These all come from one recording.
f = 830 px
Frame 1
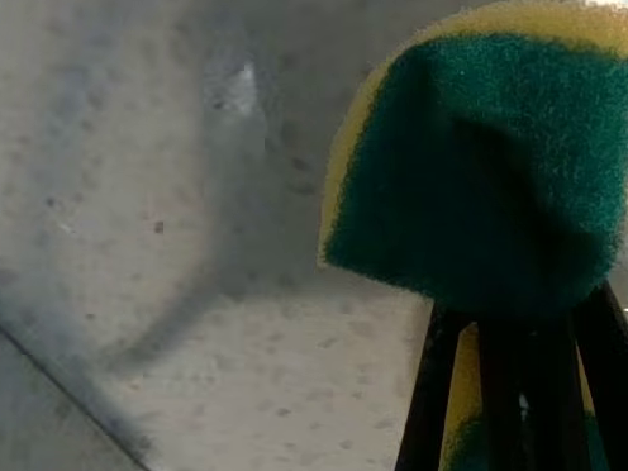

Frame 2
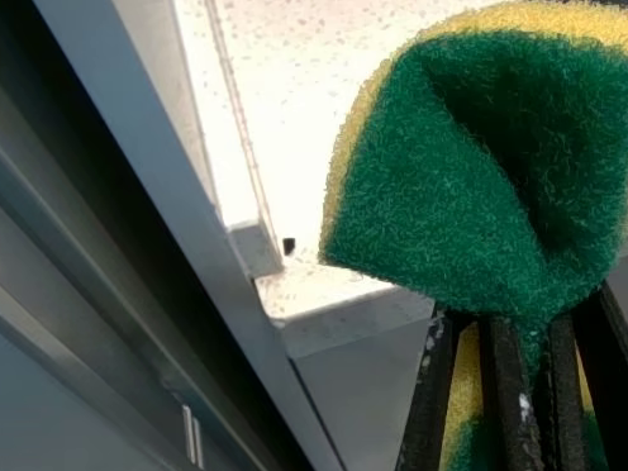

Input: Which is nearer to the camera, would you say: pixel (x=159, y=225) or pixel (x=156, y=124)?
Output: pixel (x=156, y=124)
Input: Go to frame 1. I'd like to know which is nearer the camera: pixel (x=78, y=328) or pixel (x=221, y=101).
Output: pixel (x=221, y=101)
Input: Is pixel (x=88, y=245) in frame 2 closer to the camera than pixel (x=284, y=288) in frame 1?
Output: No
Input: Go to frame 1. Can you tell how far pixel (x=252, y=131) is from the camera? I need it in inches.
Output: 5.5
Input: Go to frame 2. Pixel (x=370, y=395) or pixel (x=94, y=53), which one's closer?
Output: pixel (x=94, y=53)
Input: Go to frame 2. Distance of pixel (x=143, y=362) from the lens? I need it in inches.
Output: 13.4
